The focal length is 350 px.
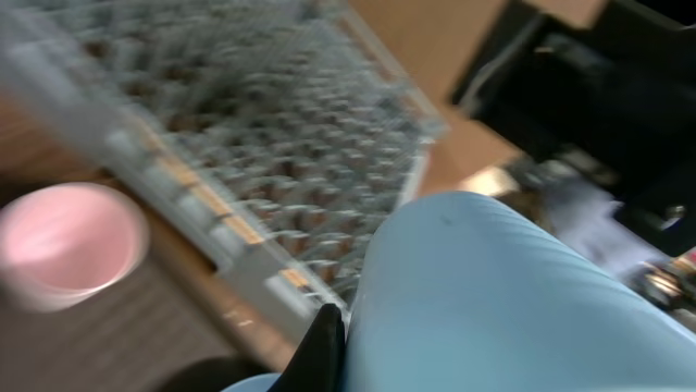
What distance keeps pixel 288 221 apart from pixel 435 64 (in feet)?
1.81

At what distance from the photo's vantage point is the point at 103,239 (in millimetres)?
265

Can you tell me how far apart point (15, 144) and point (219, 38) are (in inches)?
11.19

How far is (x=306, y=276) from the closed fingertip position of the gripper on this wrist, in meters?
0.24

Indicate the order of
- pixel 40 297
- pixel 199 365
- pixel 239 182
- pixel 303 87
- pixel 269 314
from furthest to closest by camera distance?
pixel 303 87 → pixel 239 182 → pixel 269 314 → pixel 199 365 → pixel 40 297

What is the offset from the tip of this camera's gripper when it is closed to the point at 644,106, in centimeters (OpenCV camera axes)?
(14.6, -7.8, 7.7)

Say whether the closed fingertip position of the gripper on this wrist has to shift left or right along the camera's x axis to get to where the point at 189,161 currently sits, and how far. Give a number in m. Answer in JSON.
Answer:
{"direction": "left", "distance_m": 0.135}

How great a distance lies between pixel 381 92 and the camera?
698 millimetres

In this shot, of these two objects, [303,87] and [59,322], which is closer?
[59,322]

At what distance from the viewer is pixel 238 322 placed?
0.36 m

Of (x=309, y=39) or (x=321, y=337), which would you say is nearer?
(x=321, y=337)

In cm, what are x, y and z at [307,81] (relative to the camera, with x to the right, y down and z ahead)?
(-7.5, -19.7, 60.5)

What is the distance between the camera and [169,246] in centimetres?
35.0

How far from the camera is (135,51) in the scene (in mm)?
408

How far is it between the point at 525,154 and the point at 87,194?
11.59 inches

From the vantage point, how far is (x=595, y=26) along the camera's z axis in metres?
0.18

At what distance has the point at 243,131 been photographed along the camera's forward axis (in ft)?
1.52

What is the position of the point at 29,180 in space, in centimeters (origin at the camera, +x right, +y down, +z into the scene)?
(-27.5, -1.4, 30.0)

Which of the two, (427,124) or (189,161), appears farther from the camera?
(427,124)

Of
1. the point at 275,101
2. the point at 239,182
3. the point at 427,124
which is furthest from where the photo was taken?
the point at 427,124

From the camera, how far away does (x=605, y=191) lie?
195 mm

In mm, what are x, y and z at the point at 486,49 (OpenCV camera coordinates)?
(63, -68, 163)

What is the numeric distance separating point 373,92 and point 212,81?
32.9cm

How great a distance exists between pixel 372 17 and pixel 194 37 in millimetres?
454

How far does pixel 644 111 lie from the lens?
0.17 m

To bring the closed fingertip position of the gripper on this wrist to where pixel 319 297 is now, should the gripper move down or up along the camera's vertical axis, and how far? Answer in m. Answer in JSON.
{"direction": "down", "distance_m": 0.063}

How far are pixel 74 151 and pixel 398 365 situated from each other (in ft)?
1.26
